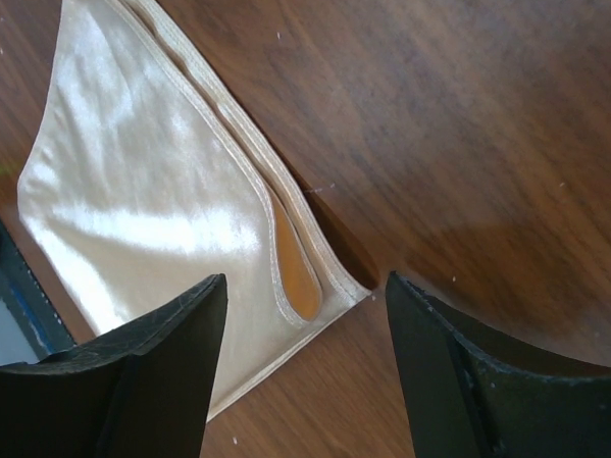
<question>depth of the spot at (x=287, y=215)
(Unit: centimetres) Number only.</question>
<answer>19.2</answer>
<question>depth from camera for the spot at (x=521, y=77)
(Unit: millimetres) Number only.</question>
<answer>122</answer>
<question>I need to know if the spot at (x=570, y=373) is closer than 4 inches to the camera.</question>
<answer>Yes.</answer>
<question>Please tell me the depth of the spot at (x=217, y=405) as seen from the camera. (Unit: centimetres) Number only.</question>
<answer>27.4</answer>
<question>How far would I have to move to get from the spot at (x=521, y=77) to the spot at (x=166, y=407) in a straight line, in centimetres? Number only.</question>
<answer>13.4</answer>
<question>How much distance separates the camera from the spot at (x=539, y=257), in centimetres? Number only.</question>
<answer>13.3</answer>
